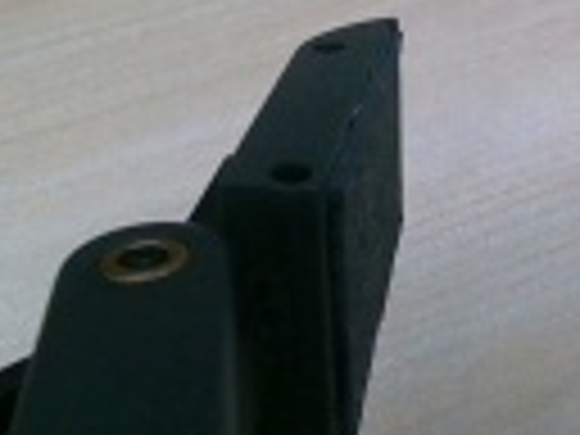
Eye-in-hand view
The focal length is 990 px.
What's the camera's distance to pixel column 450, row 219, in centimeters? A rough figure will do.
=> 15 centimeters
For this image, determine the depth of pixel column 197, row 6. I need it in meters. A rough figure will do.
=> 0.17 meters
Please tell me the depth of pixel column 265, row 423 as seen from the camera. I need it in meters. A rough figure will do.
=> 0.09 meters
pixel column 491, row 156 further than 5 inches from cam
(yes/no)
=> yes
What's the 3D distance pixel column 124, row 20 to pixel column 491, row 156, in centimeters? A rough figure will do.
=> 7 centimeters
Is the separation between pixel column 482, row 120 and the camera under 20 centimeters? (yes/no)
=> yes
